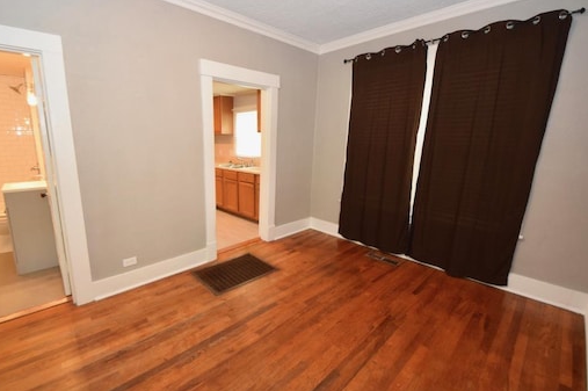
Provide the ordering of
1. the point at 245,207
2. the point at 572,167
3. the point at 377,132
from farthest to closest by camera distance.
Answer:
the point at 245,207 → the point at 377,132 → the point at 572,167

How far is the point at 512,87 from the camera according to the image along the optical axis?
8.05 feet

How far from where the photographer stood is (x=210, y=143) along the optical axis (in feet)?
8.63

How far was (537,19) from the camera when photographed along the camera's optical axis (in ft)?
7.59

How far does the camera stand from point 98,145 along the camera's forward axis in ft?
6.31

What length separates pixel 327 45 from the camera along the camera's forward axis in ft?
11.7

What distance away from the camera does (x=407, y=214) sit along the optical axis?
3.20 m

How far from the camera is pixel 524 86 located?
2.41 metres

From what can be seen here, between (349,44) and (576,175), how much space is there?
258cm

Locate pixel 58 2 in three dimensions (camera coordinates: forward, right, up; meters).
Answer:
(1.60, -1.68, 1.37)

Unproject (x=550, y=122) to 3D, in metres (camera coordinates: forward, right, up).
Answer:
(2.41, 2.10, 0.62)

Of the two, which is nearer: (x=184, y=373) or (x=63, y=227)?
(x=184, y=373)

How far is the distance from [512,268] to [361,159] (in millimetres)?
1818

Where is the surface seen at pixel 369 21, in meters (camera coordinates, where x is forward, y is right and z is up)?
(2.89, 0.78, 1.90)

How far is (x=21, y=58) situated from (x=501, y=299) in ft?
18.5

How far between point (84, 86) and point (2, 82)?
3.18m

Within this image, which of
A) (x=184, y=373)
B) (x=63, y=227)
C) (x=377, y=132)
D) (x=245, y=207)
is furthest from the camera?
(x=245, y=207)

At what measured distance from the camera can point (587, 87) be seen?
2.27 m

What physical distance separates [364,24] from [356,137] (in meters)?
1.26

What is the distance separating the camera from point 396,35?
9.98ft

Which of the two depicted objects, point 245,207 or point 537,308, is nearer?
point 537,308

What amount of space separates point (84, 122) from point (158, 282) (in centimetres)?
160
